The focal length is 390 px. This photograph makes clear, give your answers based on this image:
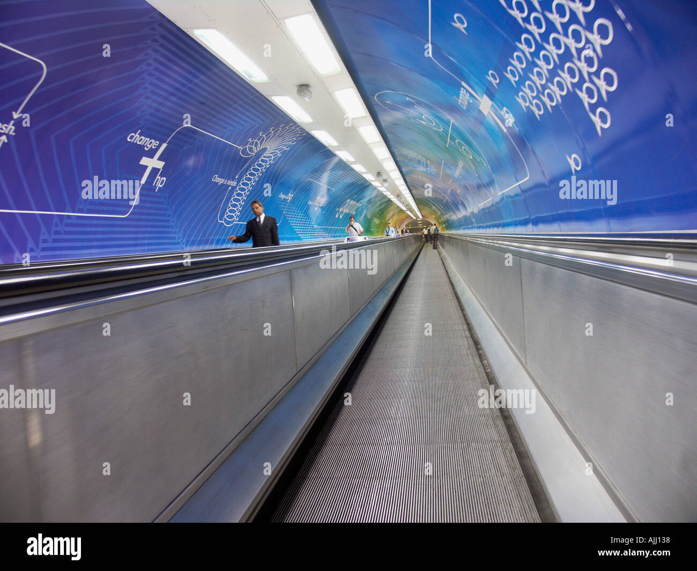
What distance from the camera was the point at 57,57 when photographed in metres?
5.73

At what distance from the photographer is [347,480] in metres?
2.40

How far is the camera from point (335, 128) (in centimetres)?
1115

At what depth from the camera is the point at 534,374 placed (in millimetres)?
3018

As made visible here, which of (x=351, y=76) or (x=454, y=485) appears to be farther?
(x=351, y=76)

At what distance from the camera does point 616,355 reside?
5.43 ft

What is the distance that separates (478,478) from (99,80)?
7.90 meters

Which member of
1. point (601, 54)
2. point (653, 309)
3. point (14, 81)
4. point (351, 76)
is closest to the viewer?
point (653, 309)

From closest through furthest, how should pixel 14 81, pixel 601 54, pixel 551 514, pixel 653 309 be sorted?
pixel 653 309, pixel 551 514, pixel 601 54, pixel 14 81

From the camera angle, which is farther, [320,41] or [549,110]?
[320,41]

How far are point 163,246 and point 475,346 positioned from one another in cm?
796

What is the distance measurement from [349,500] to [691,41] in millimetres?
3649

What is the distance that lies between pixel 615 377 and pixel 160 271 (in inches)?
84.0

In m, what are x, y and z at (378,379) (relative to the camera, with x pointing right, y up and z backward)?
(0.31, -0.99, -4.10)

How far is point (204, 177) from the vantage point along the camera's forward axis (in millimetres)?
10578

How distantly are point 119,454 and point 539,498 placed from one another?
6.70ft

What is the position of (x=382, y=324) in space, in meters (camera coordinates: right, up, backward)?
(0.56, -0.64, -6.49)

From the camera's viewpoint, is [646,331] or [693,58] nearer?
[646,331]

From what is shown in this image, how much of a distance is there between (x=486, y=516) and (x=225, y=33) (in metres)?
7.07

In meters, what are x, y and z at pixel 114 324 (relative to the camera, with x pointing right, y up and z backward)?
(-0.91, -0.15, -1.52)

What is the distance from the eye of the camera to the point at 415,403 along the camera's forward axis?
3.46 meters

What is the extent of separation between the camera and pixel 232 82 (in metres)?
8.23

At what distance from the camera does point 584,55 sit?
3588 millimetres
